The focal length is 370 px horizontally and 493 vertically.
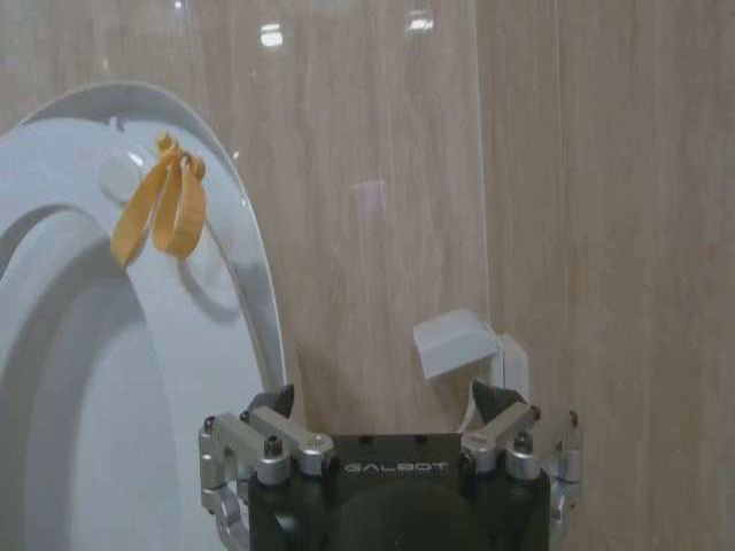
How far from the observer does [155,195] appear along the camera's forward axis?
282mm

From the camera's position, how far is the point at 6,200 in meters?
0.293

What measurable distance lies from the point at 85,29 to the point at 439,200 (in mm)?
619

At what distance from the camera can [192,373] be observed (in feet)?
0.889

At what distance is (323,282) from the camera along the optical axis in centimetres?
64.1

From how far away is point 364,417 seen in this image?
0.662 metres

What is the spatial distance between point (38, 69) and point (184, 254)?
592 mm

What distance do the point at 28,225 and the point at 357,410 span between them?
19.31 inches

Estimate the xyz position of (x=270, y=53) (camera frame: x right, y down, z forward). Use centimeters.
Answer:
(-16.4, -27.8, 60.3)

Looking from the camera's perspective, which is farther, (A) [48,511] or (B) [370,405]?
(B) [370,405]

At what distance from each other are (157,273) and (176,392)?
0.067 meters

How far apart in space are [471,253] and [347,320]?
229mm

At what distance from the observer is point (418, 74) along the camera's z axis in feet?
1.977

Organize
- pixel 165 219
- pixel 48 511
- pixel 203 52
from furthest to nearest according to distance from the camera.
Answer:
pixel 203 52, pixel 48 511, pixel 165 219

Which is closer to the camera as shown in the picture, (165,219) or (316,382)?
(165,219)

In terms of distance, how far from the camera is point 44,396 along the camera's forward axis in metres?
0.342

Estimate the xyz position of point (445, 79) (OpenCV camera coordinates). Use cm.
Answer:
(12.0, -24.5, 60.3)

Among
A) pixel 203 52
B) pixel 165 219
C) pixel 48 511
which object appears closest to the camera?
pixel 165 219

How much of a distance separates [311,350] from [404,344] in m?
0.164

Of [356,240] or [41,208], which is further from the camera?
[356,240]

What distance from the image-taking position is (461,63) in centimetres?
60.1

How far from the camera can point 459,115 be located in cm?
60.8

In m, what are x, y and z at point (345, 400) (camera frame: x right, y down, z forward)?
(-0.047, 0.159, 0.665)
